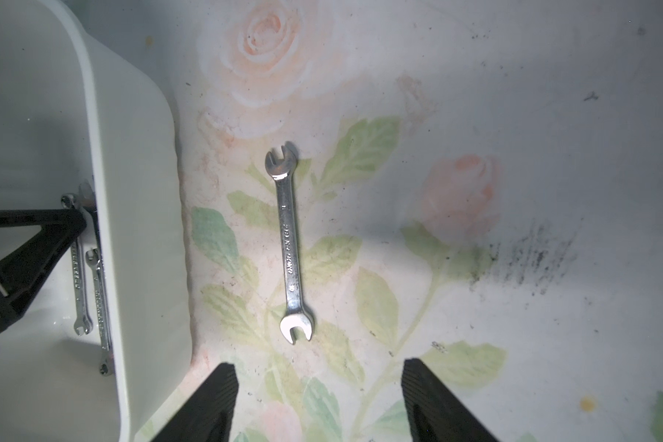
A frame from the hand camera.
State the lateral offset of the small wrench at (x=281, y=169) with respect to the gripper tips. 20 millimetres left.
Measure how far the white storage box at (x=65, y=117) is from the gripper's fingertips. 260 millimetres.
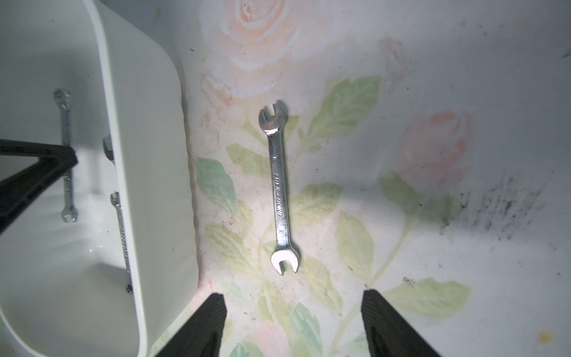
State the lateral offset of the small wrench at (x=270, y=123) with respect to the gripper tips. 13 millimetres left.
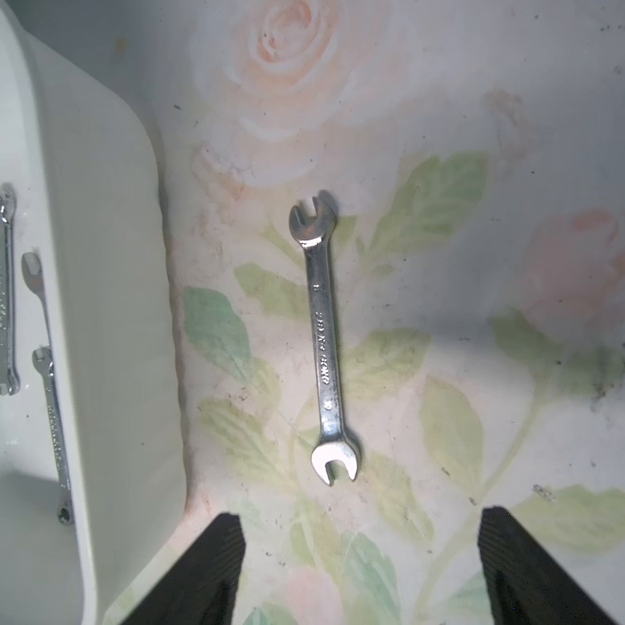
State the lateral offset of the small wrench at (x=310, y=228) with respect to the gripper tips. 18 millimetres left.
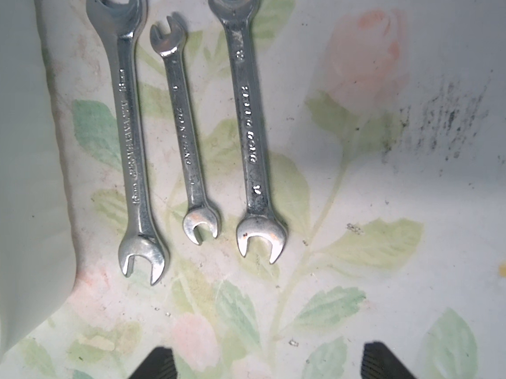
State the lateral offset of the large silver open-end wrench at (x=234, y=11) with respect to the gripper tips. 14 millimetres left.
